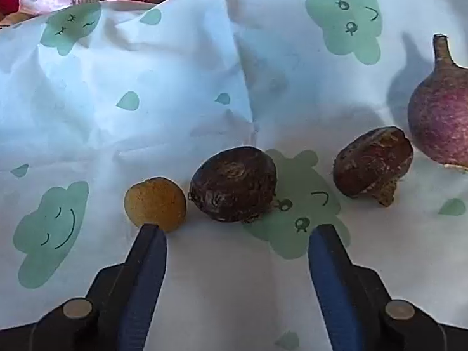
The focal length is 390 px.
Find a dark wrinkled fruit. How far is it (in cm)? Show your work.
Position in the image: (231, 188)
Endpoints: (190, 184), (275, 184)
Apparent size = 275 − 190 = 85 px
True size ≈ 3.8 cm
Depth = focal length × true size ÷ apparent size = 390 × 3.8 ÷ 85 = 17.4 cm
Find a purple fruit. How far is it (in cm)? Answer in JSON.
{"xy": [453, 113], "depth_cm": 14.9}
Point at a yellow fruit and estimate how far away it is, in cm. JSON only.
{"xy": [158, 202], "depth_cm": 16.5}
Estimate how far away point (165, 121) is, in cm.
22.4
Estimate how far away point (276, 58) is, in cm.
21.2
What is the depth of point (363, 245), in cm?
15.2
